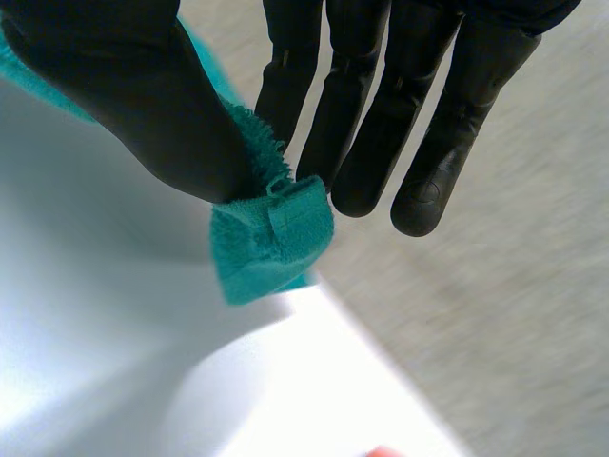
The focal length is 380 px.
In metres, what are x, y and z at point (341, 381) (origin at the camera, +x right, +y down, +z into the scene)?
(0.052, 0.202, 0.484)

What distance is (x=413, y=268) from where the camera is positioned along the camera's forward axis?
24.00 inches

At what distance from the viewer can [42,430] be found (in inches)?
8.74

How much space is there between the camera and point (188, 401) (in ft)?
1.002

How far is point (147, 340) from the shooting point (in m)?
0.319

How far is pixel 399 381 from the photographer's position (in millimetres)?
603

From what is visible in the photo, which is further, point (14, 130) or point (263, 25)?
point (263, 25)

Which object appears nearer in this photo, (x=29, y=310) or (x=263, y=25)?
(x=29, y=310)

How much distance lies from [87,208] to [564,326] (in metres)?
0.637

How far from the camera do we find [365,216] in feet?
2.081

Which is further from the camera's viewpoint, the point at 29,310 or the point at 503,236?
the point at 503,236

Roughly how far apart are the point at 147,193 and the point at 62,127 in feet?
0.409

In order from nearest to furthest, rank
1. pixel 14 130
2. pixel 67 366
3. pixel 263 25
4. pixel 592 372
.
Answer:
pixel 67 366 → pixel 14 130 → pixel 592 372 → pixel 263 25

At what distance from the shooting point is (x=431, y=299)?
60.3 cm

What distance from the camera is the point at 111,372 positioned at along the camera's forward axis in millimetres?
277

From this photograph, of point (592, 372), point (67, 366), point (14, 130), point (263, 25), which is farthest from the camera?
point (263, 25)

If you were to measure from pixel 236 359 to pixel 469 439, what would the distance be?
45.1 cm

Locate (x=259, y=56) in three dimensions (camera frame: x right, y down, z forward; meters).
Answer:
(-0.077, -0.310, 0.686)

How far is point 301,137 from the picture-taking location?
0.668m

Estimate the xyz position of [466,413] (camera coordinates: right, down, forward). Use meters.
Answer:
(0.265, 0.301, 0.595)

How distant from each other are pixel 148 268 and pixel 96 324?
0.092 meters

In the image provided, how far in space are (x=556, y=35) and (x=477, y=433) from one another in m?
0.602

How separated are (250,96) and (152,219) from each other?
35.5cm
